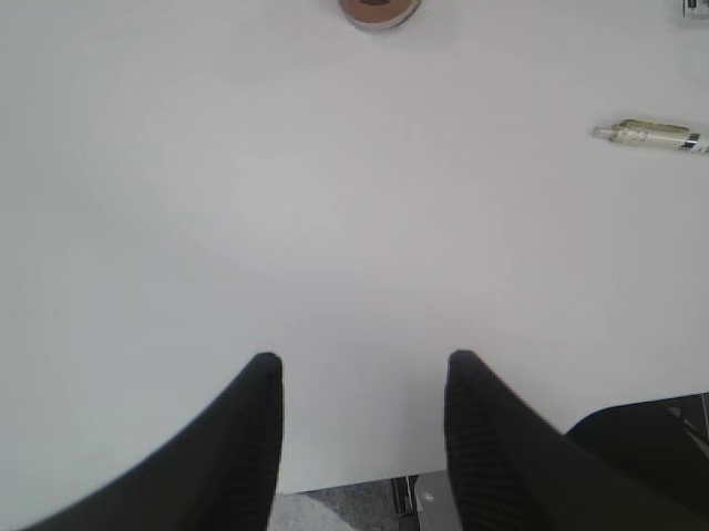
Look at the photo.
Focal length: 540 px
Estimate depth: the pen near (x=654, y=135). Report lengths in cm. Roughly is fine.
34 cm

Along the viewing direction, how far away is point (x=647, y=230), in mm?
351 mm

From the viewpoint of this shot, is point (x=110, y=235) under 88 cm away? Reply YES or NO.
YES

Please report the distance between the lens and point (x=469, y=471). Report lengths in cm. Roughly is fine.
10 cm

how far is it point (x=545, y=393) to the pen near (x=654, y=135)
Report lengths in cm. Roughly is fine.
18 cm

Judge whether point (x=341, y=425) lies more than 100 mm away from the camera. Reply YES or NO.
YES

